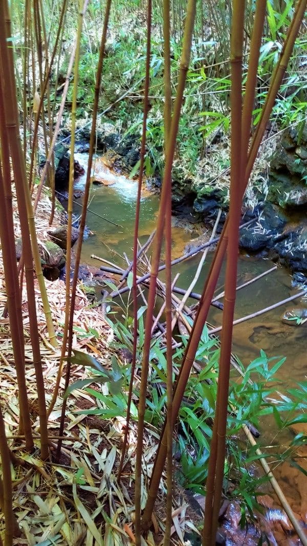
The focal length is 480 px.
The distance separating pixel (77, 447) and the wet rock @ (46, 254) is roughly 1.4 m.
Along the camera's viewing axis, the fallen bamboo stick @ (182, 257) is 2.6 m out.
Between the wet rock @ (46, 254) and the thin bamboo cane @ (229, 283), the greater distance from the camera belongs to the wet rock.
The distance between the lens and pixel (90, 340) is 1.9 m.
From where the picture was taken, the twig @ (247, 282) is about 2.4 m away.
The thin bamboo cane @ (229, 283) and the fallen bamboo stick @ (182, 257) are 1.6 m apart.
